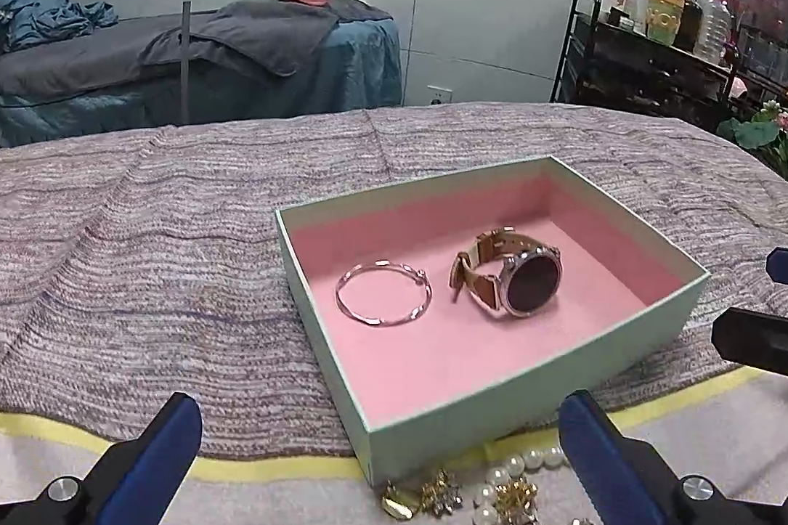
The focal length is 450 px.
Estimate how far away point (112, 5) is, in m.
1.450
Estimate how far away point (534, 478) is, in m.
0.166
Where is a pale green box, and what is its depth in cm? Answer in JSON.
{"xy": [408, 444], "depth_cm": 15.1}
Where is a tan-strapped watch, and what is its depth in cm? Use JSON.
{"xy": [529, 277], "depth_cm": 23.0}
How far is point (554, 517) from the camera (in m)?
0.150
